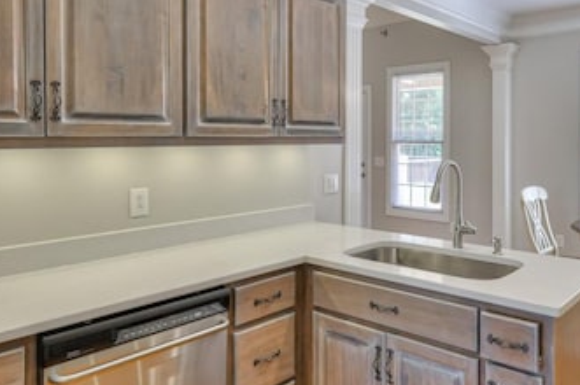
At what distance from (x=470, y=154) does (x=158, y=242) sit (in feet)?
12.8

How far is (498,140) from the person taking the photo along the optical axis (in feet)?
16.4

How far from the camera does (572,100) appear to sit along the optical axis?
177 inches

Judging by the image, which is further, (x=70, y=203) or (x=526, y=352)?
(x=70, y=203)

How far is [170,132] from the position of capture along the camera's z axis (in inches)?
84.8

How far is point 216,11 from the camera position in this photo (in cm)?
223

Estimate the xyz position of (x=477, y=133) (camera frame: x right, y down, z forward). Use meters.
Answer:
(2.07, -0.65, 5.25)

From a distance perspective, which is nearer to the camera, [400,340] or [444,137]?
[400,340]

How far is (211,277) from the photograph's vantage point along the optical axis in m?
2.01

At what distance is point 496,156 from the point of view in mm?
5034

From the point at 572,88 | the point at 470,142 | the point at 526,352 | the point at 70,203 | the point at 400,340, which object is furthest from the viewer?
the point at 470,142

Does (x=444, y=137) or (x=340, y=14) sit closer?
(x=340, y=14)

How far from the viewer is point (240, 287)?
82.3 inches

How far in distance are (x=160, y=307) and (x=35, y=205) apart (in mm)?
716

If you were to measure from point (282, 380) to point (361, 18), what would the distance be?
2.25m

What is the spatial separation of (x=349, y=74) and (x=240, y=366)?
1872 mm

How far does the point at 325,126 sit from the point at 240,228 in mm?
706

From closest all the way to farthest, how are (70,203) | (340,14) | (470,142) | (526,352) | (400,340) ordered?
(526,352) → (400,340) → (70,203) → (340,14) → (470,142)

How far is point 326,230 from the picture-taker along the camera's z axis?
9.37 feet

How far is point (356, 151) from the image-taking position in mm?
3316

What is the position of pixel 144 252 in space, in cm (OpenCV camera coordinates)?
(-62, 26, 246)

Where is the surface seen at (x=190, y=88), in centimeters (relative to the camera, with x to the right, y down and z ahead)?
(-40, -44, 218)

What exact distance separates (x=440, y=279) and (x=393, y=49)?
462cm
